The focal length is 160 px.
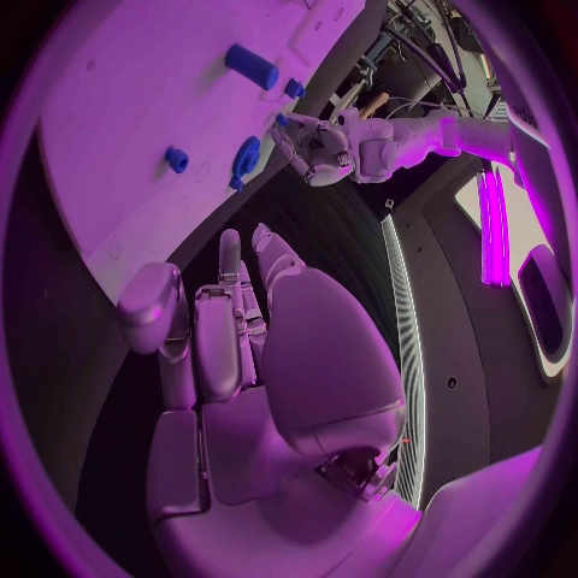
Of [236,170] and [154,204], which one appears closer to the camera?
[154,204]

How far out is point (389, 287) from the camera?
2.13 metres

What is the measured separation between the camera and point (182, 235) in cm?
19.9

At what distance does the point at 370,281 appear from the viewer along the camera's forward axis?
1.66 meters

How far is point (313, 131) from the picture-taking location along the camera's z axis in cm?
23.4

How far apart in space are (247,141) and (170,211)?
0.15 m

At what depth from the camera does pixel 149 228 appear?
0.407 ft

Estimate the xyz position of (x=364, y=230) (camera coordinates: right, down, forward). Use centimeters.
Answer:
(109.7, -63.6, 201.5)

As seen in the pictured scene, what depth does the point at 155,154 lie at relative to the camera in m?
0.08

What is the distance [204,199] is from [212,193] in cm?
2.0

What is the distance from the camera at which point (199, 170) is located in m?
0.15

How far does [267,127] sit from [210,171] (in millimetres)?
144

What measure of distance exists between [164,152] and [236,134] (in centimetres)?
11.5

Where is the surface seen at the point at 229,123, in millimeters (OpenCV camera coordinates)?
(-62, -150, 142)

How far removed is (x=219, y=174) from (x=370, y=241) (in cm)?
230.7

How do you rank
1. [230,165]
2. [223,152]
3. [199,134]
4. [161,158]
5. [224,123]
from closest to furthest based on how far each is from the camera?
[161,158]
[199,134]
[224,123]
[223,152]
[230,165]

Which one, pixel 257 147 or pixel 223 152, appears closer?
pixel 223 152

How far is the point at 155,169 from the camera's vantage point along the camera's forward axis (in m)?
0.09

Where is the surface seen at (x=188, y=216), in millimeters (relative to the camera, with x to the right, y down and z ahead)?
(-129, -78, 188)

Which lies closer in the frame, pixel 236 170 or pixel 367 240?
pixel 236 170

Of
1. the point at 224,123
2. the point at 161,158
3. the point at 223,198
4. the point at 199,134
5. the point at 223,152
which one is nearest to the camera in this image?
the point at 161,158

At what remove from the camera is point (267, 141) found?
0.937 ft

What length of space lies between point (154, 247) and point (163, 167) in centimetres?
8.2
